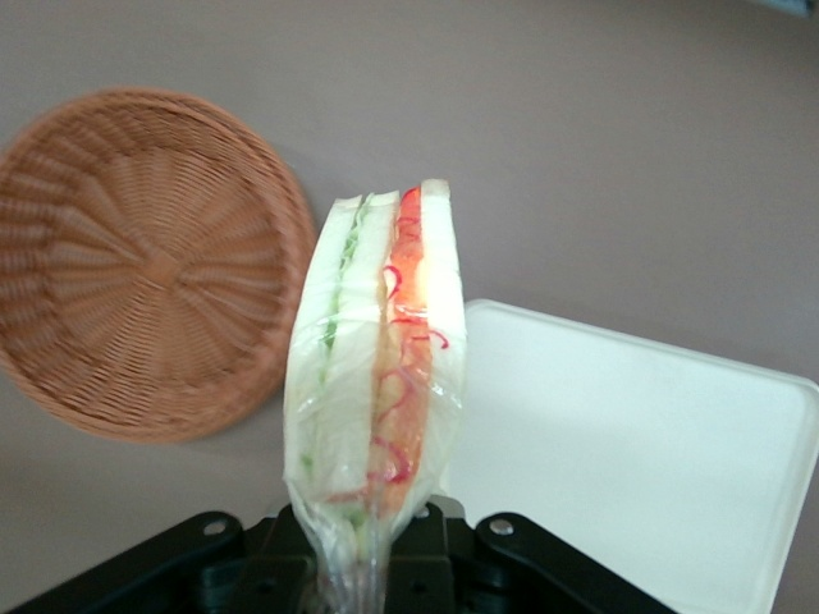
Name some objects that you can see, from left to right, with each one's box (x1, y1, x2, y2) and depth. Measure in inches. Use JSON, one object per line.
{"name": "brown wicker basket", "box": [0, 90, 315, 441], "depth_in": 17.6}
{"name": "white plastic tray", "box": [448, 301, 819, 614], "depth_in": 19.0}

